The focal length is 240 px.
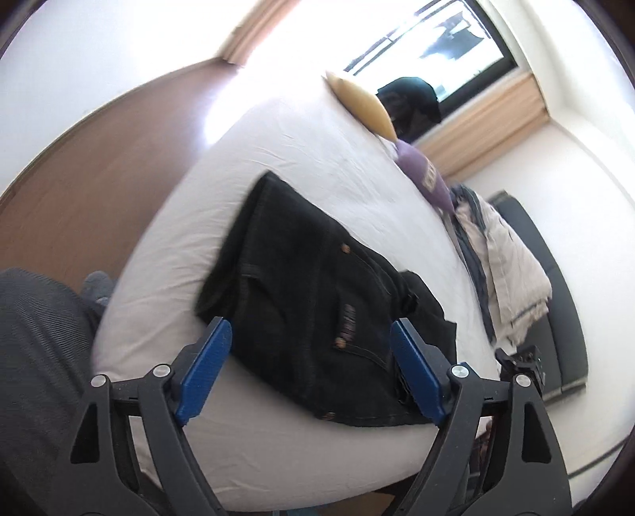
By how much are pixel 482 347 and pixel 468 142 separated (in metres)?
2.401

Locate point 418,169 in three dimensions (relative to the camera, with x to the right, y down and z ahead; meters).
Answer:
(0.600, -0.513, 1.221)

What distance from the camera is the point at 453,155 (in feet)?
7.666

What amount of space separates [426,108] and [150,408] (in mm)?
2776

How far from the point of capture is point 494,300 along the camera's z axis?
3.698 feet

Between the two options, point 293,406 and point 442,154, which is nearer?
point 293,406

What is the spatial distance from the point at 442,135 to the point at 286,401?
293.0cm

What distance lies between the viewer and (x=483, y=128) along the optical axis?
2.021 meters

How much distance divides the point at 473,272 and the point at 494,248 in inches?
7.82

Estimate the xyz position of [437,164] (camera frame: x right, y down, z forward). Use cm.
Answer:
(149.4, -113.2, 247.0)

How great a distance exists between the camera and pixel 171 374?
6.9cm

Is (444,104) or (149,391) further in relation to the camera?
(444,104)

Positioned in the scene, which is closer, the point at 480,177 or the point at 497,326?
the point at 497,326

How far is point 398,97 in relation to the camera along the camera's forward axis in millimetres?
1869

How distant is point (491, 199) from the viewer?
207.5 cm

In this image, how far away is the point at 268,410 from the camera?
0.211m

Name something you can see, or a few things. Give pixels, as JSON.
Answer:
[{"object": "bed", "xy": [318, 167]}]

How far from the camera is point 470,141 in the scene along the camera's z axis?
218.0 cm
